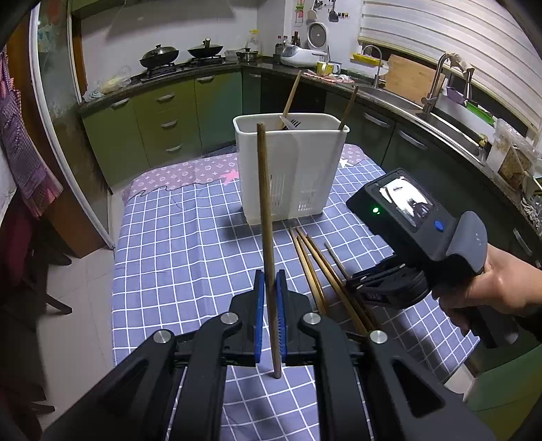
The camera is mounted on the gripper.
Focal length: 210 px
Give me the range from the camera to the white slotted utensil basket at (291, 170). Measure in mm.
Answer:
Depth: 271 mm.
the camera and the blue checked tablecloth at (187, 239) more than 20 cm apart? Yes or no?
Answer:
yes
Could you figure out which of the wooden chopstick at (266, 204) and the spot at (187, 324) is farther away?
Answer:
the spot at (187, 324)
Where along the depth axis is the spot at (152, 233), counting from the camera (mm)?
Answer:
317 mm, roughly.
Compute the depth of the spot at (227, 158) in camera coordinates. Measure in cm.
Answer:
Close to 46.8 cm.
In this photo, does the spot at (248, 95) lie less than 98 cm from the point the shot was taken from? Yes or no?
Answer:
no
